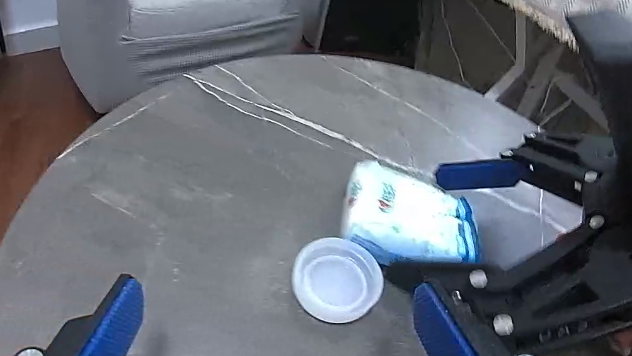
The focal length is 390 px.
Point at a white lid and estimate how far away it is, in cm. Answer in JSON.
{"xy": [336, 278], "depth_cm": 16.7}
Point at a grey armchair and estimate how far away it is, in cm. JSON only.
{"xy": [129, 36], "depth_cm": 79.3}
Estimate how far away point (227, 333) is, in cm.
14.8
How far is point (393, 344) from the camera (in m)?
0.153
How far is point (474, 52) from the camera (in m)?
1.327
